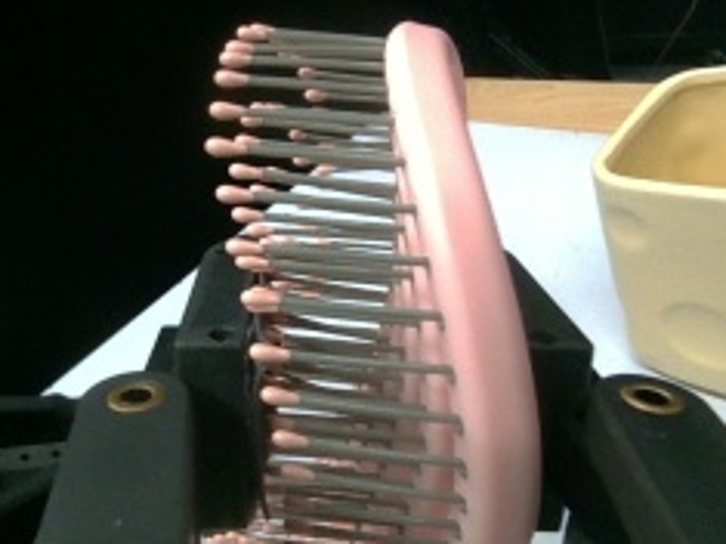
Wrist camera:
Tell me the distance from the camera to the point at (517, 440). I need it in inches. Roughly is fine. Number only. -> 3
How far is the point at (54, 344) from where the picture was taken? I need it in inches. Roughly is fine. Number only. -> 44
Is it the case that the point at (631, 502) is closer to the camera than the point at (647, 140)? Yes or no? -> yes
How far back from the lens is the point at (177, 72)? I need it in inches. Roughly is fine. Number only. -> 45
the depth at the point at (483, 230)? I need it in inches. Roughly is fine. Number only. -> 3
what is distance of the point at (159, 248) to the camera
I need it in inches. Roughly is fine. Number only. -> 48
